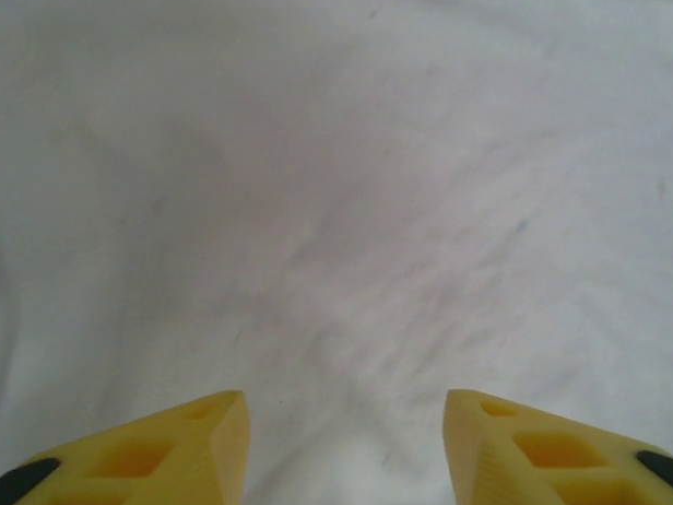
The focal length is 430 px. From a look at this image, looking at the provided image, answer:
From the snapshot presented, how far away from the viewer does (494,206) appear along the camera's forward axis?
18.0cm

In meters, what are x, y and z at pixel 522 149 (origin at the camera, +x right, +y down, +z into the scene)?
(0.082, -0.045, 0.187)

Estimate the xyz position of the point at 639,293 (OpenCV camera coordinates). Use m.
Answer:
(0.150, 0.020, 0.210)

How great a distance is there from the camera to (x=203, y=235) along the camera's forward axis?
13.7 centimetres

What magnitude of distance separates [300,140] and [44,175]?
0.258ft

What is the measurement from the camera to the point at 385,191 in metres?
0.16

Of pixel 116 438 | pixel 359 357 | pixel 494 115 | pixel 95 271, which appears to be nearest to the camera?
pixel 116 438

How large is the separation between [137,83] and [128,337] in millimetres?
78

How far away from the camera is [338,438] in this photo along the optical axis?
15.0 cm

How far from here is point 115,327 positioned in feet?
0.42

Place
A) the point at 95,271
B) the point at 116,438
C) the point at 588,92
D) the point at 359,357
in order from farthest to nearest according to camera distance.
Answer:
the point at 588,92, the point at 359,357, the point at 95,271, the point at 116,438

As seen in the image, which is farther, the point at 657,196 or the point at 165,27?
the point at 657,196

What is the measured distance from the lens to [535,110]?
19.1cm

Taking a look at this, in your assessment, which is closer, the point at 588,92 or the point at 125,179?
the point at 125,179

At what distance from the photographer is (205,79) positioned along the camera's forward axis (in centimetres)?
14.0

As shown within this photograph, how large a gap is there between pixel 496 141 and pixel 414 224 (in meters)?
0.06

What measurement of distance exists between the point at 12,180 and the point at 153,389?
0.07 m

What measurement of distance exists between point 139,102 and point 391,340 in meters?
0.12

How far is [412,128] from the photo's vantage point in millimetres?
167

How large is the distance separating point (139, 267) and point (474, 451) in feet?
0.34

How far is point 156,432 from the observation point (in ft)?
0.24

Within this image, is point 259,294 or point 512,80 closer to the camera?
point 259,294

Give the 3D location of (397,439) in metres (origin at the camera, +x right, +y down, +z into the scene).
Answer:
(0.022, 0.069, 0.158)
